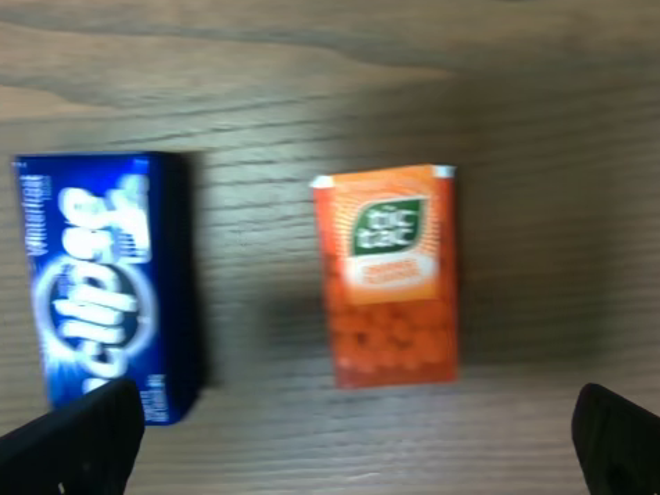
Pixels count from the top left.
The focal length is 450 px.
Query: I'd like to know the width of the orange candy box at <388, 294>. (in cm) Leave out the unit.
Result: 3.8
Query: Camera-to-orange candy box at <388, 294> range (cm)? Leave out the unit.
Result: 12.8
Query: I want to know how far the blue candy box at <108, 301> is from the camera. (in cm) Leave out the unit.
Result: 12.0
